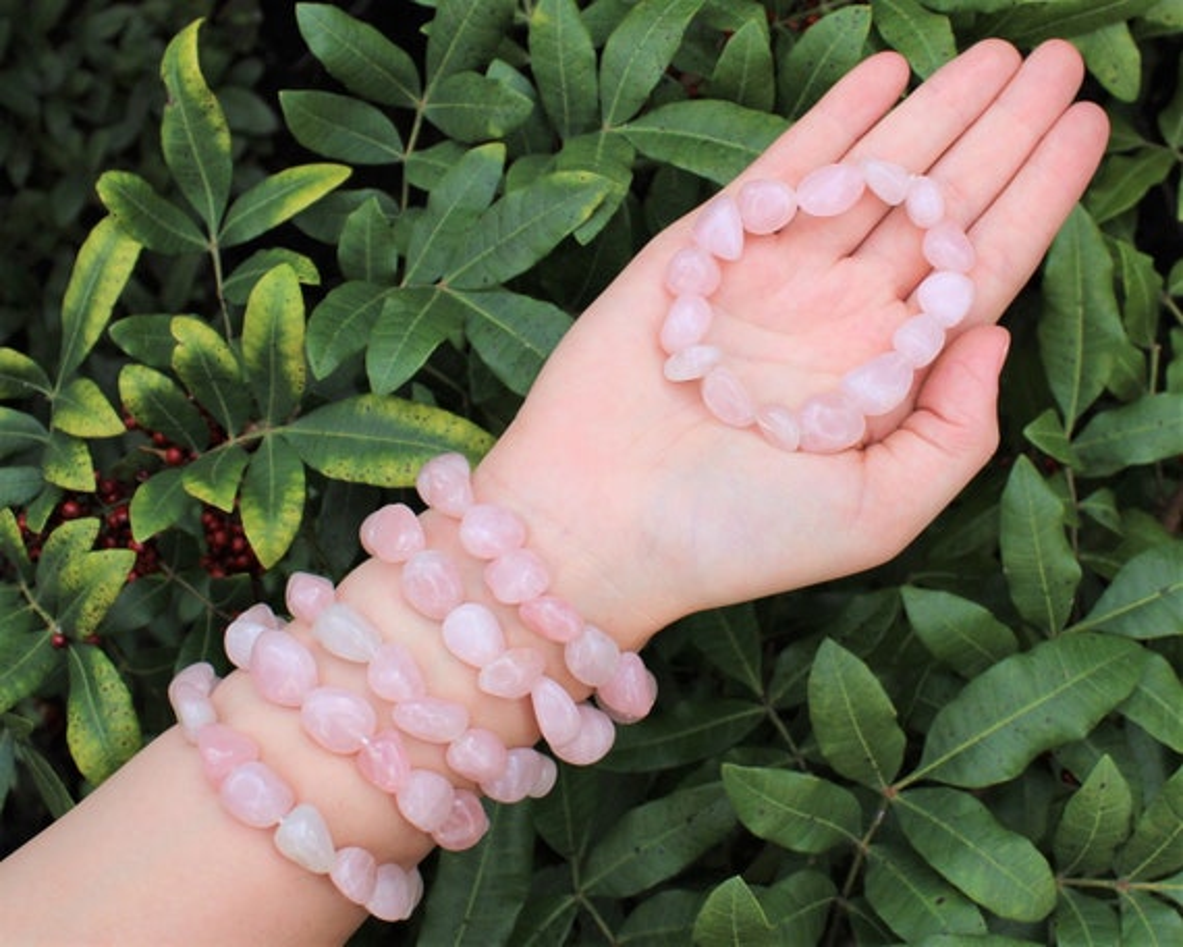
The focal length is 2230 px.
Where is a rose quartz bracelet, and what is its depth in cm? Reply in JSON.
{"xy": [532, 607], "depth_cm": 53.7}
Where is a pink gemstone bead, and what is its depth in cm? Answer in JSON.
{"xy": [337, 719], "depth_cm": 52.5}
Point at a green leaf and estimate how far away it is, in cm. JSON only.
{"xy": [1028, 709], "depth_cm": 53.2}
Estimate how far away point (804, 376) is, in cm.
56.2
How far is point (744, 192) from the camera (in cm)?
55.6
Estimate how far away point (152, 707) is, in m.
0.62
